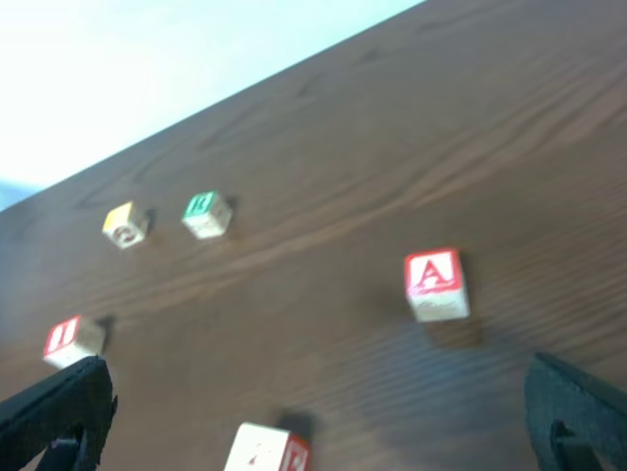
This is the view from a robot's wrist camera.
Operator: Along the approach axis only, how far from the fingertips to the red-edged cube at x=77, y=335 (cm)? Round it. Say it as you would aloud.
Robot: Twenty centimetres.
Operator: Must the jaws be moved left so they line up with the red-edged cube at x=77, y=335?
Robot: Yes.
